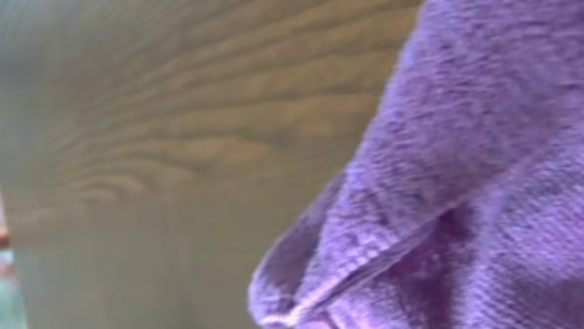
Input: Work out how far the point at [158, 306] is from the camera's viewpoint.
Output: 41.9 centimetres
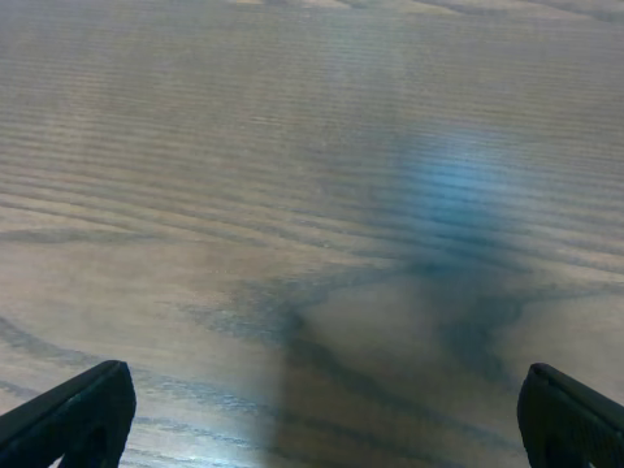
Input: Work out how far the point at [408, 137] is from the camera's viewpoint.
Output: 23.4 centimetres
